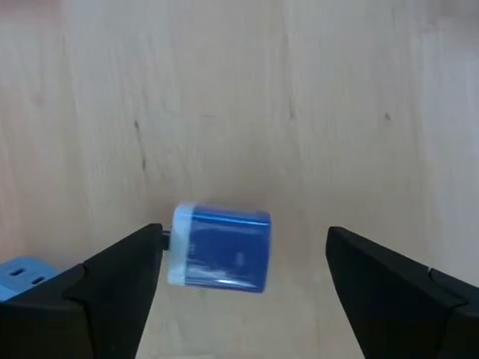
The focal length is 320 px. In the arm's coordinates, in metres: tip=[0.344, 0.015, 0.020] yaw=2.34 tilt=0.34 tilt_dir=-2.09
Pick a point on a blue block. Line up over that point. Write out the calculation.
Blue block: at (9, 278)
Where the gripper would land: (243, 238)
Offset right in the picture ≈ -0.093 m
Offset up in the picture ≈ -0.018 m
Picture right, in the arm's axes = (cos(yaw), sin(yaw)) = (cos(2.34), sin(2.34)) = (-0.696, 0.718)
Picture up, in the arm's axes = (-sin(yaw), cos(yaw)) = (-0.718, -0.696)
Move = offset right · picture right + offset up · picture up = -0.093 · (-0.696, 0.718) + (-0.018) · (-0.718, -0.696) = (0.078, -0.054) m
New position = tip + move = (0.344, 0.015) + (0.078, -0.054) = (0.422, -0.039) m
Length of the move = √(0.078² + (-0.054)²) = 0.095 m
Lined up before the move (within 0.02 m)? 0.095 ≥ 0.02, so no
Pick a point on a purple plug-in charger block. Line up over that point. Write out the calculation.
Purple plug-in charger block: at (221, 235)
Where the gripper would land: (243, 238)
Offset right in the picture ≈ -0.008 m
Offset up in the picture ≈ 0.002 m
Picture right, in the arm's axes = (cos(yaw), sin(yaw)) = (cos(2.34), sin(2.34)) = (-0.696, 0.718)
Picture up, in the arm's axes = (-sin(yaw), cos(yaw)) = (-0.718, -0.696)
Move = offset right · picture right + offset up · picture up = -0.008 · (-0.696, 0.718) + 0.002 · (-0.718, -0.696) = (0.004, -0.007) m
New position = tip + move = (0.344, 0.015) + (0.004, -0.007) = (0.348, 0.008) m
Length of the move = √(0.004² + (-0.007)²) = 0.008 m
Lined up before the move (within 0.02 m)? 0.008 < 0.02, so yes
